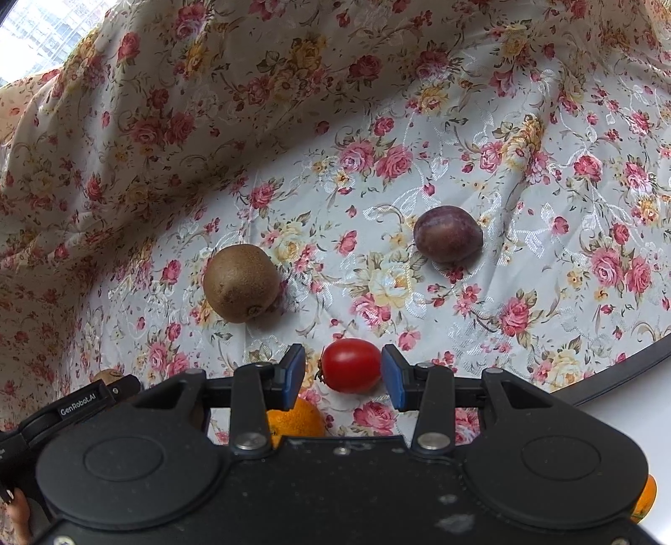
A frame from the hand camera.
What's the camera's distance to the surface at (340, 258) in cm? Round it. Just the number.
21

What's the distance between the surface at (402, 315) and the surface at (461, 93) in cm? Round it. Just the number.
17

Does the camera see the surface at (237, 190) at a greater distance than the surface at (547, 314)?
yes

